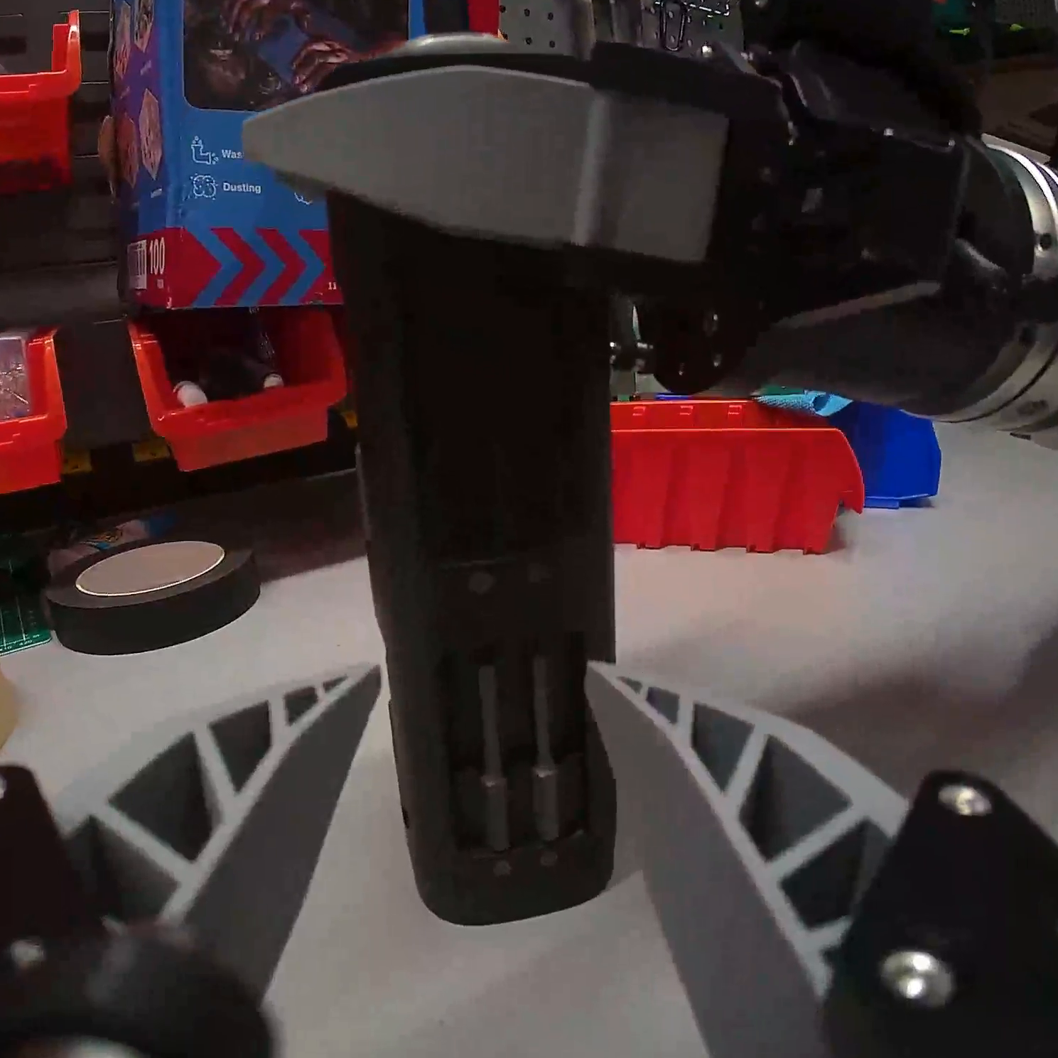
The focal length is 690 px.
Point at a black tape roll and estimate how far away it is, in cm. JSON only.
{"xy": [138, 597], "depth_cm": 32.9}
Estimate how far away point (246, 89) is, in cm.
29.5
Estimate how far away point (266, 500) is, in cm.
57.4
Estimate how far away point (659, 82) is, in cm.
10.5
